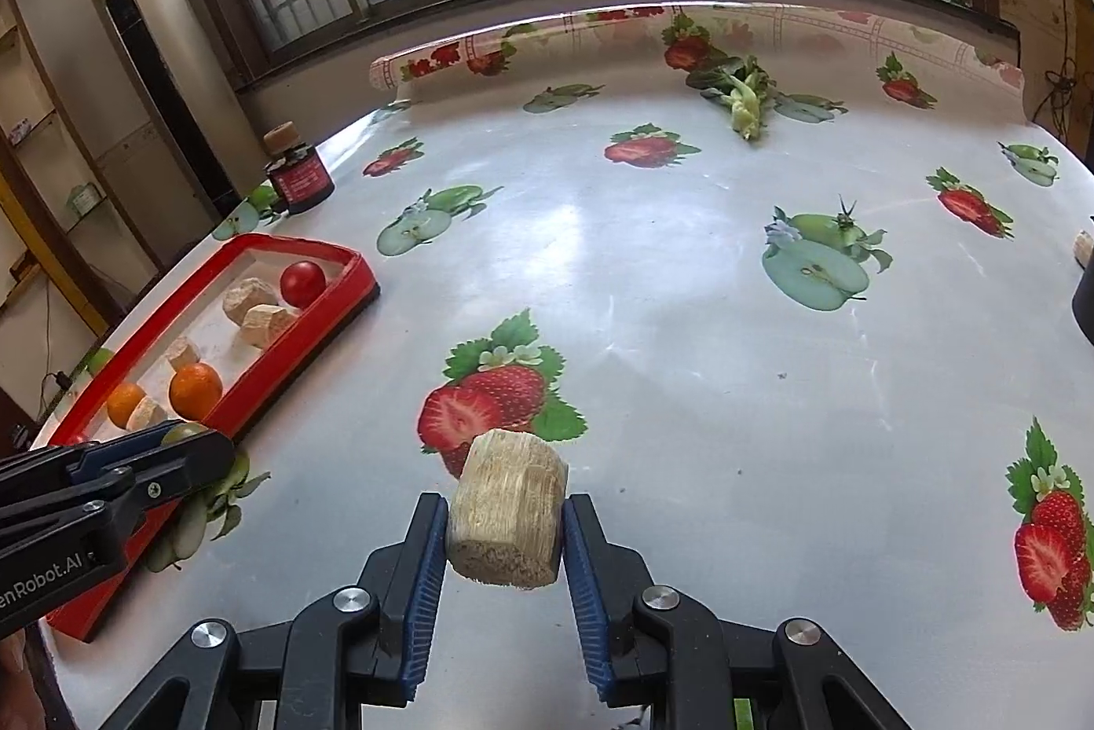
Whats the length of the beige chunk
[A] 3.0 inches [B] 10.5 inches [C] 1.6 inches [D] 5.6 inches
[C]
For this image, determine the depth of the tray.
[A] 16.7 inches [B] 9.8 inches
[B]
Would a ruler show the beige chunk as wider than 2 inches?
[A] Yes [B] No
[B]
